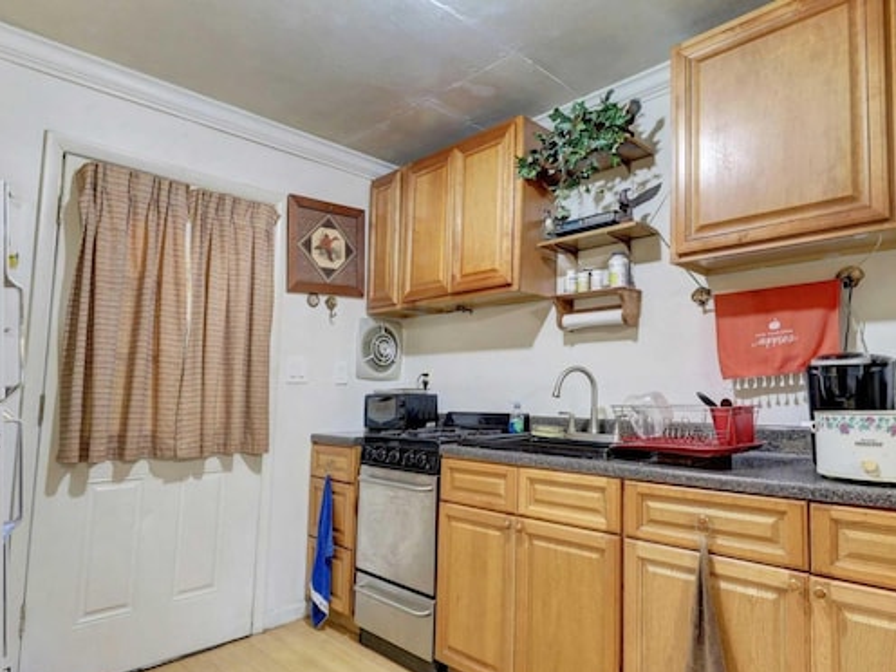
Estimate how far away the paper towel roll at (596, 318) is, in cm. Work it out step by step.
Endpoints: (560, 323), (623, 318)
Actual size ≈ 28.2 cm
Apparent size = √((623 - 560)² + (323 - 318)²) = 63 px
Focal length ≈ 530 px
Depth = focal length × actual size / apparent size = 530 × 28.2 / 63 = 237.2 cm
